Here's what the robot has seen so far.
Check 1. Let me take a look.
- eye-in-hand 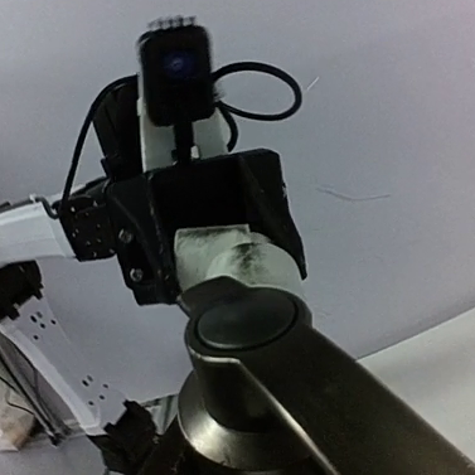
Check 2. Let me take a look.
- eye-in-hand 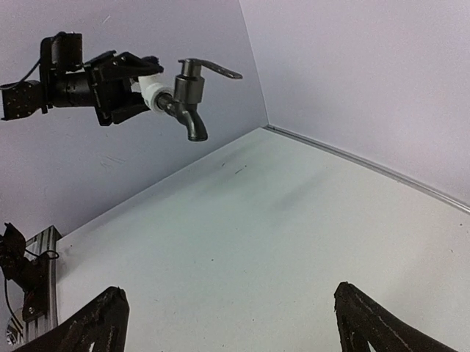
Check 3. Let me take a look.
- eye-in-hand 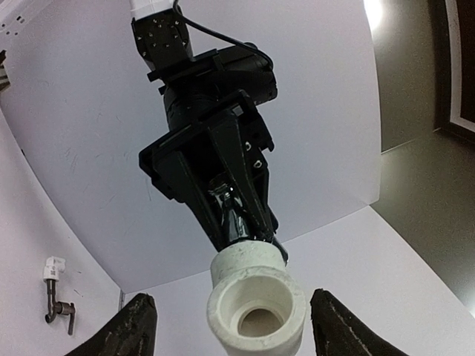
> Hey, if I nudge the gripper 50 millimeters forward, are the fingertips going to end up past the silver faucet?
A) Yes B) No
B) No
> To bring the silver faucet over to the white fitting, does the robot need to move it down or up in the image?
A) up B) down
B) down
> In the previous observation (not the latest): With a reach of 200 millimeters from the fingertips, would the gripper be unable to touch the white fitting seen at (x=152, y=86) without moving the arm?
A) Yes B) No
A) Yes
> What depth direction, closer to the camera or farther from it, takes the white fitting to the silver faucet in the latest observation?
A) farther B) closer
A) farther
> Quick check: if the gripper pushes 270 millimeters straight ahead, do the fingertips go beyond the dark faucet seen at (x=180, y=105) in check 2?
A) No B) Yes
B) Yes
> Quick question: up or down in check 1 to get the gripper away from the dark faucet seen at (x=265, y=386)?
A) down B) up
A) down
